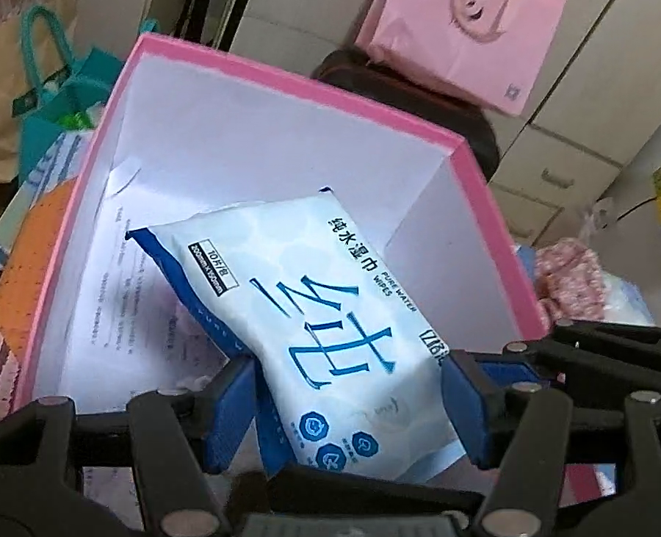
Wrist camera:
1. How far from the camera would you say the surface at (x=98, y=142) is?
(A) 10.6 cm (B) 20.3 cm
B
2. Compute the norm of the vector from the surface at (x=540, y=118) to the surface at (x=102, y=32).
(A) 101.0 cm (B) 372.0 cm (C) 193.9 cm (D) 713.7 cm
A
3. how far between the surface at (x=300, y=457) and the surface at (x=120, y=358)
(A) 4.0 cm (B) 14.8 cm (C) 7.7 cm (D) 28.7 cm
B
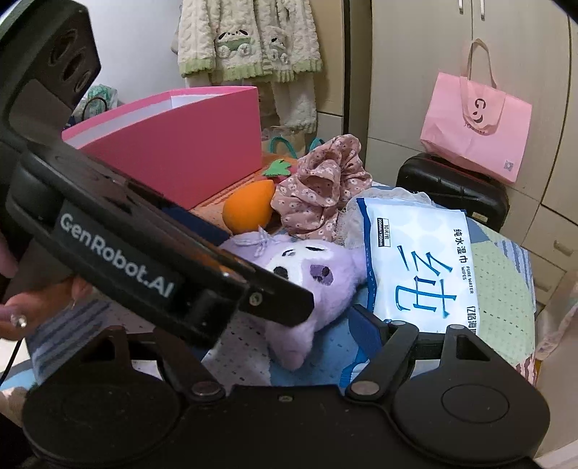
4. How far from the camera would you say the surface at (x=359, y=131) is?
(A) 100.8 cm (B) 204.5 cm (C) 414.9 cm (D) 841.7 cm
A
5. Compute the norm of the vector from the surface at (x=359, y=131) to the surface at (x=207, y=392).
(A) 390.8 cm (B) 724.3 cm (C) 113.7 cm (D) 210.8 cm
C
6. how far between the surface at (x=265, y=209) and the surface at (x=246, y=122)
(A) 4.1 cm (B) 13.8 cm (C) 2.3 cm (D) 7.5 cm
B
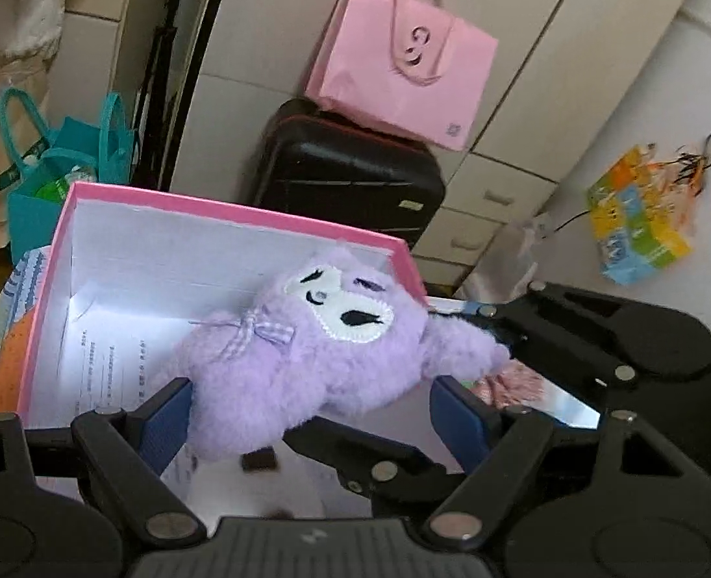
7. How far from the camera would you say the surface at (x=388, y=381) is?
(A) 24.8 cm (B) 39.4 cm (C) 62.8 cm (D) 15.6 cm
D
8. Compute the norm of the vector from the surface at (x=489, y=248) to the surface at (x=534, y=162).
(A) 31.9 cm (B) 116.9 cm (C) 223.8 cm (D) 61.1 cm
A
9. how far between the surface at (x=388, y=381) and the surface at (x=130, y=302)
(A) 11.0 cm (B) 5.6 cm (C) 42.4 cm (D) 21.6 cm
D
